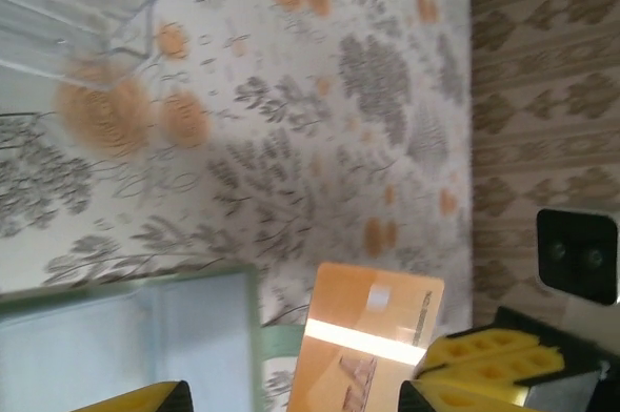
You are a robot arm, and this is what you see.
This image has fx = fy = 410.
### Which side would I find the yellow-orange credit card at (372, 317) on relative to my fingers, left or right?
Right.

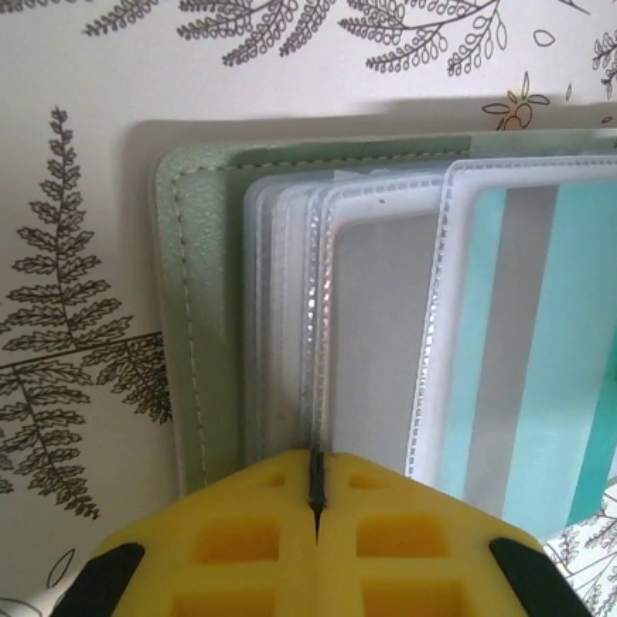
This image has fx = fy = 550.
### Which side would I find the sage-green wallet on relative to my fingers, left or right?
Left.

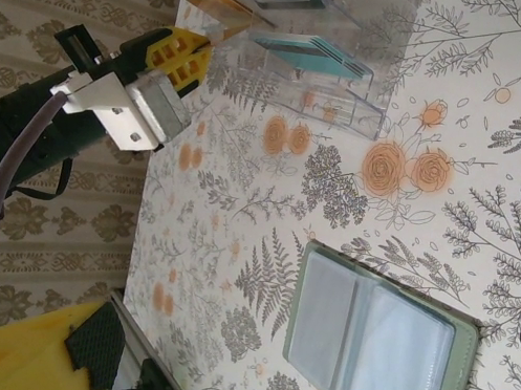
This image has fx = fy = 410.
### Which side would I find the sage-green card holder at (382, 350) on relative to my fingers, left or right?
Right.

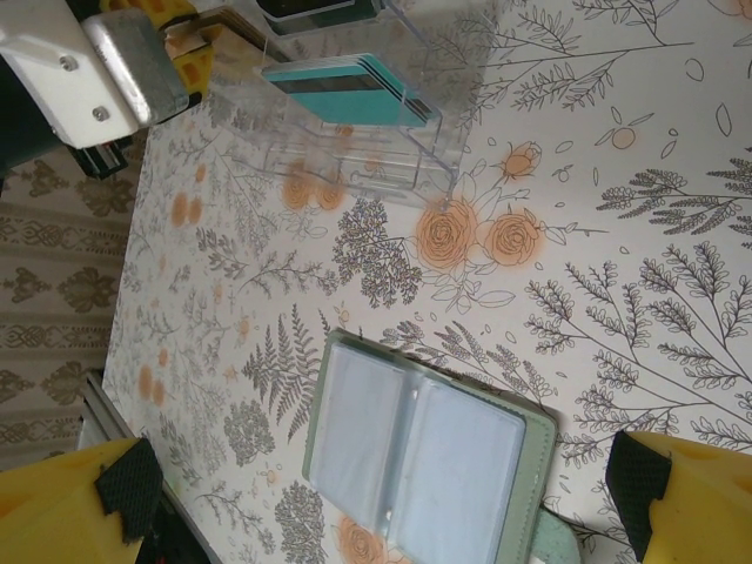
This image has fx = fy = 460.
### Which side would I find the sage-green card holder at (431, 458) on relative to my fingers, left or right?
Right.

